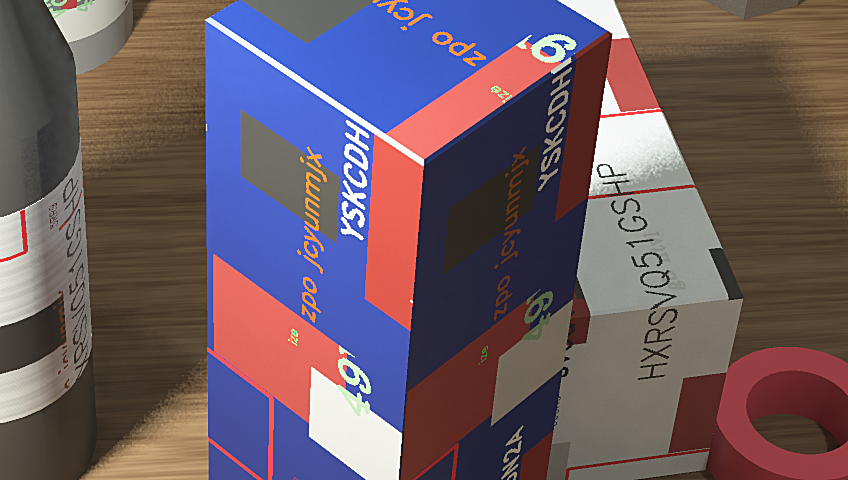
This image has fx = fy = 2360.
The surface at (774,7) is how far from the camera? It's about 0.839 metres away.
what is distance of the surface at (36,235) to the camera Its depth is about 0.593 metres.
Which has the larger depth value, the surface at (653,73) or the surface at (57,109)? Looks like the surface at (653,73).
